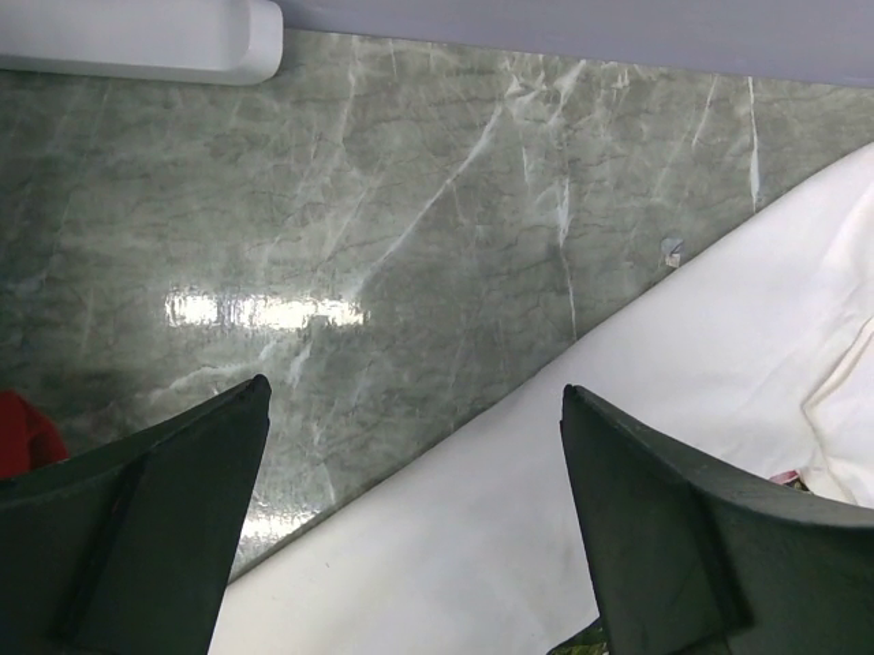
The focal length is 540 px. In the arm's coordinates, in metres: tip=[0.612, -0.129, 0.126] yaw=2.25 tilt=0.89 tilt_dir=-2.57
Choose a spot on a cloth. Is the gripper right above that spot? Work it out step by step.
Cloth: at (32, 444)
Going straight down, the gripper lands at: (397, 367)
Offset right in the image ≈ -0.129 m
Offset up in the image ≈ -0.023 m
Image right, in the arm's axes = (cos(yaw), sin(yaw)) = (cos(2.25), sin(2.25)) = (-0.628, 0.778)
Image up, in the arm's axes = (-sin(yaw), cos(yaw)) = (-0.778, -0.628)
Move = offset right * image right + offset up * image up = -0.129 * (-0.628, 0.778) + (-0.023) * (-0.778, -0.628) = (0.099, -0.086) m
Target = tip + move = (0.612, -0.129) + (0.099, -0.086) = (0.711, -0.215) m
Distance to move = sqrt(0.099^2 + (-0.086)^2) = 0.131 m
Lined up (within 0.02 m)? 0.131 >= 0.02, so no
